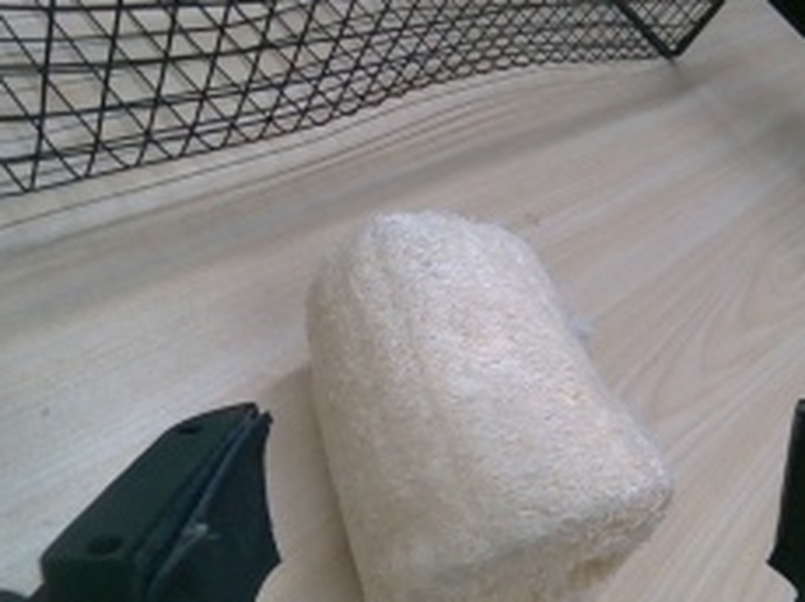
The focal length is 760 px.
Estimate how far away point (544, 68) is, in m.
0.333
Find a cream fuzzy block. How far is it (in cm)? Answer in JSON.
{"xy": [495, 463], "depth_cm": 13.3}
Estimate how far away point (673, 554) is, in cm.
22.4
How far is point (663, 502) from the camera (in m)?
0.142
